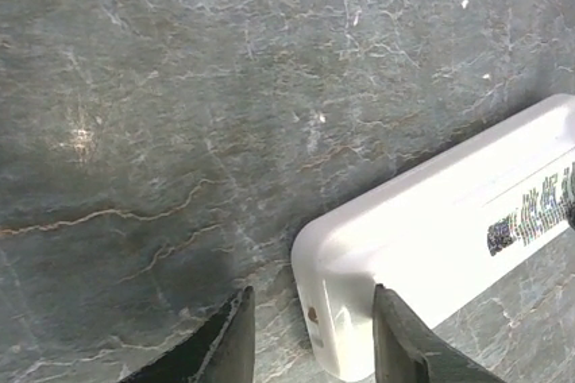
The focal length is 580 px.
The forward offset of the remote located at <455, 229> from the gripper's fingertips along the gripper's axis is 30 millimeters.
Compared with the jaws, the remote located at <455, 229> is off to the right.
